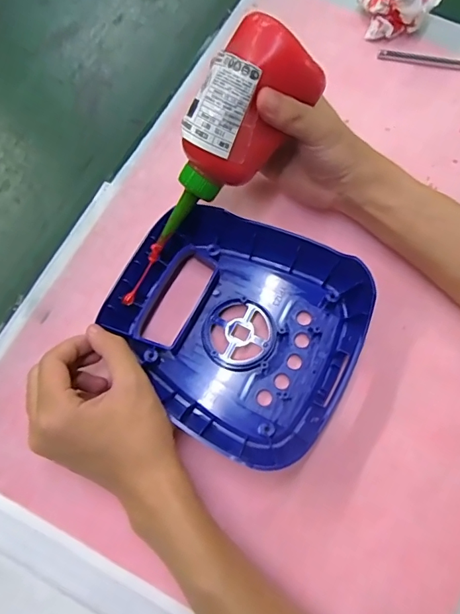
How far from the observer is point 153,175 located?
39.9 centimetres

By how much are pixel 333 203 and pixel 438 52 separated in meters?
0.216

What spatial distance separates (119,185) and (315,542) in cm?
32.6

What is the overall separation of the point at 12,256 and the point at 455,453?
392 millimetres

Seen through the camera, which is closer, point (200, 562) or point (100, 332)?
point (200, 562)

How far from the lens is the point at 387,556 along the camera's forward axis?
1.026ft

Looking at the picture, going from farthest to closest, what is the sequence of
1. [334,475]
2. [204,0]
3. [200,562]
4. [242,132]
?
1. [204,0]
2. [334,475]
3. [242,132]
4. [200,562]

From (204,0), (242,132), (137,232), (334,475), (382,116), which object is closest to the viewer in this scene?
(242,132)

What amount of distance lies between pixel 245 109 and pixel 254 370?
180 millimetres

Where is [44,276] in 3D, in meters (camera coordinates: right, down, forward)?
(-0.154, -0.025, 0.376)

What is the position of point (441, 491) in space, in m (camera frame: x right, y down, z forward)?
(0.155, 0.134, 0.323)

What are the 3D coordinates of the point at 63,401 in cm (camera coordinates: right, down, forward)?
(-10.0, 5.7, 27.1)

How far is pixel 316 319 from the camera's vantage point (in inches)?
14.07

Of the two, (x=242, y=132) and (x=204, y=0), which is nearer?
(x=242, y=132)

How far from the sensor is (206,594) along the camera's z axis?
0.255 metres

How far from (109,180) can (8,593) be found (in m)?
0.328

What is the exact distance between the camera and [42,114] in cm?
44.2

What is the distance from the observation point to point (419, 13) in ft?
1.396

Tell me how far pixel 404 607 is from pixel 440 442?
0.115 metres

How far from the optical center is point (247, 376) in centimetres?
33.9

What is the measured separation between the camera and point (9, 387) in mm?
342

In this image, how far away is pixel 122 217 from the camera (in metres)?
0.389

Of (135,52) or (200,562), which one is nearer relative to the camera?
(200,562)
